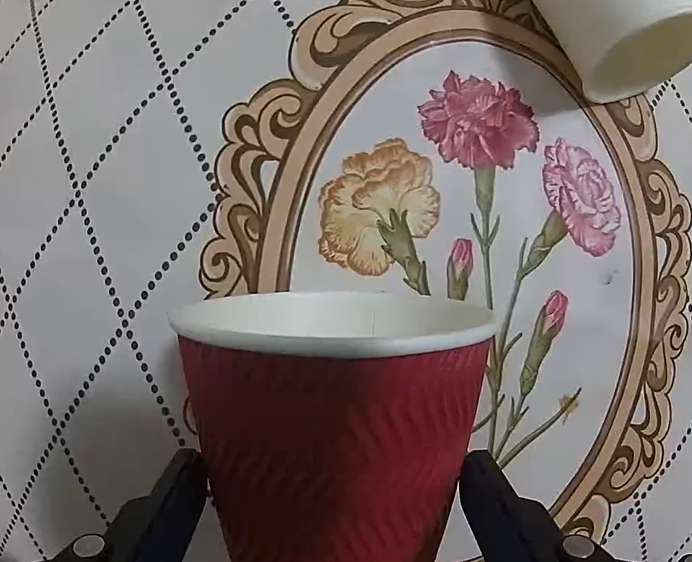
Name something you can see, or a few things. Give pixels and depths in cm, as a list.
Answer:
- red ribbed paper cup (335, 464): 8.1 cm

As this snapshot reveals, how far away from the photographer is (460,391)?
0.091m

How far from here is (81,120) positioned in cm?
16.7

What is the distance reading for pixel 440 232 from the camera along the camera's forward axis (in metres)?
0.163

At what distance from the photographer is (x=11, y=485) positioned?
0.519 ft

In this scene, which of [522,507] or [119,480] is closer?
[522,507]

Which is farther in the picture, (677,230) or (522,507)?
(677,230)

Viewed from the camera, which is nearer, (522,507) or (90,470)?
(522,507)

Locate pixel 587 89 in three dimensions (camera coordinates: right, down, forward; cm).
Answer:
(9.8, -8.2, 15.2)

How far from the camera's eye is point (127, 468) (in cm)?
15.9

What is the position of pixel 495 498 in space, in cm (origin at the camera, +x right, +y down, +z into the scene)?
(3.3, 4.6, 8.4)

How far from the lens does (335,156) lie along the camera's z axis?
0.541 ft

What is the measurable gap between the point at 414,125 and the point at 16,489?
24.8 cm

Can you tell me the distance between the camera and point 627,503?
157 millimetres

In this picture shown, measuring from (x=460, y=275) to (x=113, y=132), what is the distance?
155 mm

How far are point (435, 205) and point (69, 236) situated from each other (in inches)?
5.95

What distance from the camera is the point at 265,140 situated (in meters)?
0.165

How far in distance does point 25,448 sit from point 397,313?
7.16 inches
